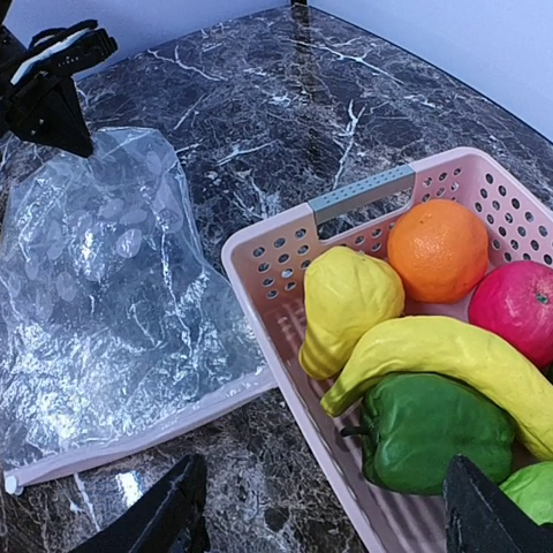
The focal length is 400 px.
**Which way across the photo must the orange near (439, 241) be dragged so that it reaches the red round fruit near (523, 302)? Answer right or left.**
right

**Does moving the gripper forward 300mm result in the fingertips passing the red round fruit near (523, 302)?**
yes

